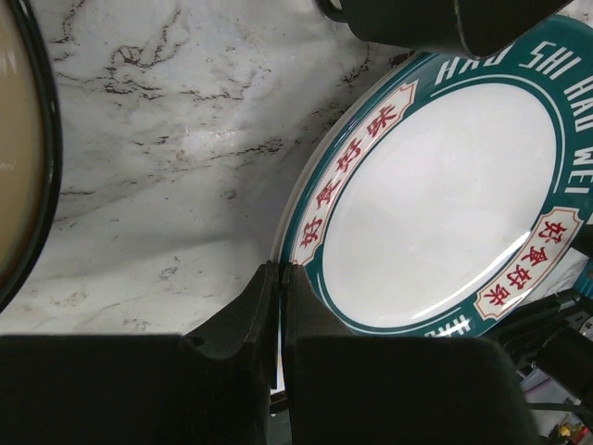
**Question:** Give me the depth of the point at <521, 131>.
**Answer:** Approx. 18.8 cm.

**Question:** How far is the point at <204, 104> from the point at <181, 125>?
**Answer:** Approx. 1.2 cm.

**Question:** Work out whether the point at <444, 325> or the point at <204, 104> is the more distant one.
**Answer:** The point at <444, 325>.

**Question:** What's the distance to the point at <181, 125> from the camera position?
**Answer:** Approx. 13.4 cm.

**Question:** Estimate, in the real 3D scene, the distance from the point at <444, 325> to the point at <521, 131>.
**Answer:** Approx. 13.0 cm.

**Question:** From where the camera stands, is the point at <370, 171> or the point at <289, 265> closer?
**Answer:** The point at <289, 265>.

